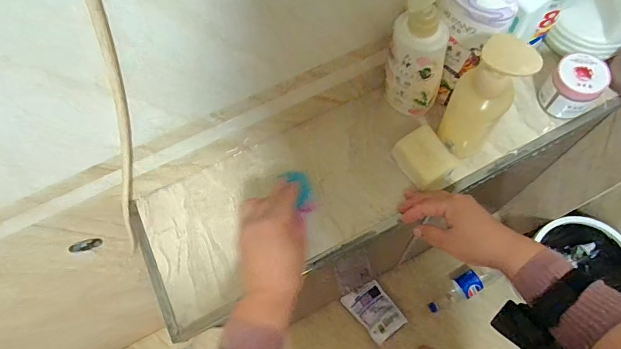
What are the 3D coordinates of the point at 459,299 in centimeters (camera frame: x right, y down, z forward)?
(44.2, 37.1, 116.6)

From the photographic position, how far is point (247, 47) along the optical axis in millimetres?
423

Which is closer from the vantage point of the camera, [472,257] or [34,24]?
[34,24]

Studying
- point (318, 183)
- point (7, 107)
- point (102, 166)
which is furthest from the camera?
point (318, 183)

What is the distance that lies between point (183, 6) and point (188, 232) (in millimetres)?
314

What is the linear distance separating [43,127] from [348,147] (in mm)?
358

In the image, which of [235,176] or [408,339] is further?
[408,339]

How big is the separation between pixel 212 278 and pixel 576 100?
536 mm

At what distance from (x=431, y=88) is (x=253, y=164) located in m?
0.268

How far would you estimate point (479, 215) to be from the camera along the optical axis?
43.9 cm

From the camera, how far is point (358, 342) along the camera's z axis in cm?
122.9

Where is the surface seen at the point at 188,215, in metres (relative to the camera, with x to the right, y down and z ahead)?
(-0.166, 0.057, 0.575)

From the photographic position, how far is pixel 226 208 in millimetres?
570

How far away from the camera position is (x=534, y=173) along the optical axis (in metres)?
0.986

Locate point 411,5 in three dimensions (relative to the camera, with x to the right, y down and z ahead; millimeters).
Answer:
(107, -179, 417)

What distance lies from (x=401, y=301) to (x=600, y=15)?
0.937 m

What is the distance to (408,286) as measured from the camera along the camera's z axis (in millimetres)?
1222

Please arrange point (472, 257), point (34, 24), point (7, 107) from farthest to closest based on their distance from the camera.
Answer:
point (472, 257) > point (7, 107) > point (34, 24)

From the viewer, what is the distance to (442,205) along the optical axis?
0.464 m

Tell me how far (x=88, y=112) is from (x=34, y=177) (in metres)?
0.117

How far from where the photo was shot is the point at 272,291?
416 mm

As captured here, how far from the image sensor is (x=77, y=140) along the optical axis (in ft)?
1.428
